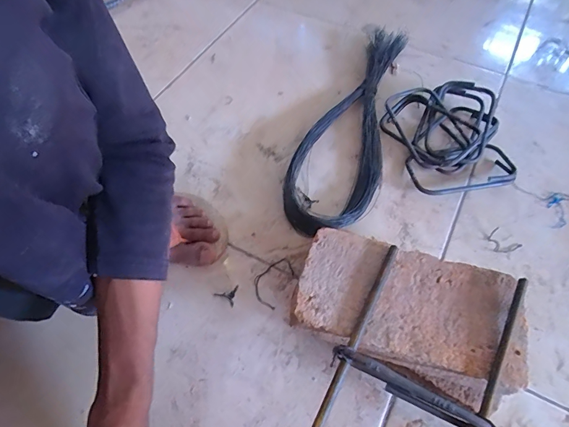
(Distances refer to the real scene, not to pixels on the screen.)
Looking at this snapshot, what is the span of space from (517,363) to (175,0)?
0.776m

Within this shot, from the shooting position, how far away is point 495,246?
1.543 feet

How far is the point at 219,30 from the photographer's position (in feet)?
2.323

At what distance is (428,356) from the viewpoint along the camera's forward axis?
321 millimetres

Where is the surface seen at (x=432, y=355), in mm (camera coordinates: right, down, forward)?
(127, 122, 320)

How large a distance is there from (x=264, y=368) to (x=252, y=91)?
0.431 m

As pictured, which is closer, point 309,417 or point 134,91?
point 134,91

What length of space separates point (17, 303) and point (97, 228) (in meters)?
0.123

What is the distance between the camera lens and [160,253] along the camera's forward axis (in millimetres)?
340

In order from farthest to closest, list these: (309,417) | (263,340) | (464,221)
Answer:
(464,221) > (263,340) > (309,417)

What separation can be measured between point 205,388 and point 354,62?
53.0 centimetres

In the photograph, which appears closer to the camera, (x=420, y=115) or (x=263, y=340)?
(x=263, y=340)

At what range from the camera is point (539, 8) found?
0.986m

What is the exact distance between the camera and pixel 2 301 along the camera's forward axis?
0.354 m

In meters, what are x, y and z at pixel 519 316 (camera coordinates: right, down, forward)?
(0.211, 0.092, 0.328)

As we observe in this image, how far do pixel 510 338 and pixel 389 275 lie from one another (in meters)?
0.115

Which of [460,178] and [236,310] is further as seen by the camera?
[460,178]

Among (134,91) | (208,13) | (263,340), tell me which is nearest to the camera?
(134,91)

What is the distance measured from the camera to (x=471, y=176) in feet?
1.765

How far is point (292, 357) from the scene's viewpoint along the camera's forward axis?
0.417 meters

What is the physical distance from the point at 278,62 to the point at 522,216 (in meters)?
0.455

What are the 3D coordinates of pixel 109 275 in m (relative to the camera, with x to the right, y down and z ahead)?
(-0.143, 0.051, 0.321)

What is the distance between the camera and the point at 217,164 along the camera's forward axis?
0.551 meters
